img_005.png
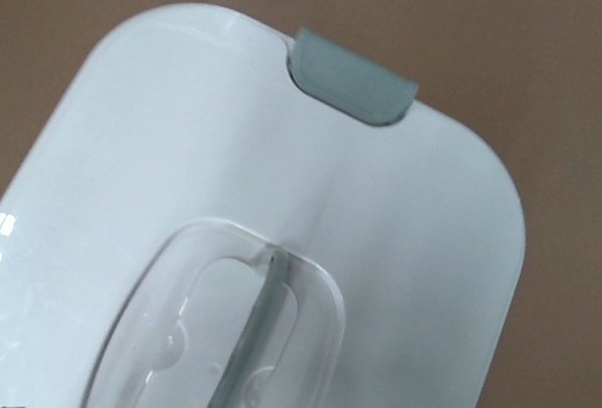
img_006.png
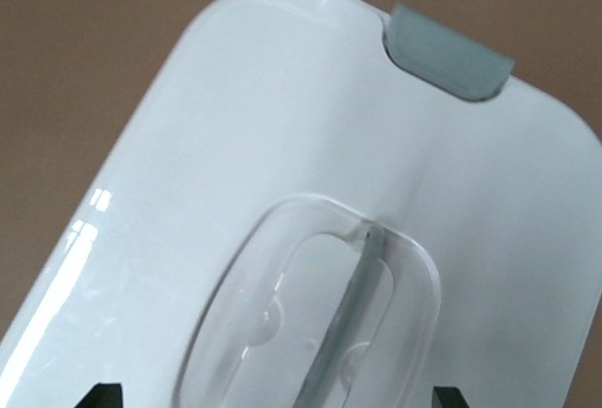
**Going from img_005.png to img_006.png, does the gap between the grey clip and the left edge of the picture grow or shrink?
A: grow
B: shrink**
A

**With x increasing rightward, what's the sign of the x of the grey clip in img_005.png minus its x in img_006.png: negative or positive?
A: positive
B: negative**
B

